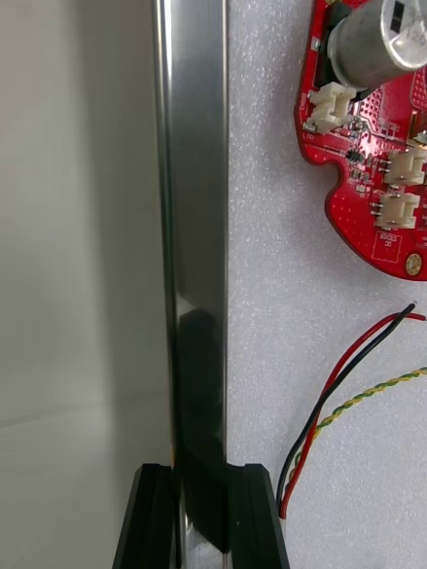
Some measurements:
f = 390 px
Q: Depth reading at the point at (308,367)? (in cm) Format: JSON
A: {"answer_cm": 16.0}
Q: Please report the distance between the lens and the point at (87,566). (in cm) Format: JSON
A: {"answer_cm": 14.7}
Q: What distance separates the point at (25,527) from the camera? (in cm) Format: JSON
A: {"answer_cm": 13.2}
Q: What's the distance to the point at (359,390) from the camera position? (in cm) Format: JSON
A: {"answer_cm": 17.4}
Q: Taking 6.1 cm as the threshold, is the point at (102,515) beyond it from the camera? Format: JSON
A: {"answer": true}
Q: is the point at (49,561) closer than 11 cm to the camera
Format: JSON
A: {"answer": false}
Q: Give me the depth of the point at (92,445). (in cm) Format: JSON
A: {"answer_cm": 13.3}
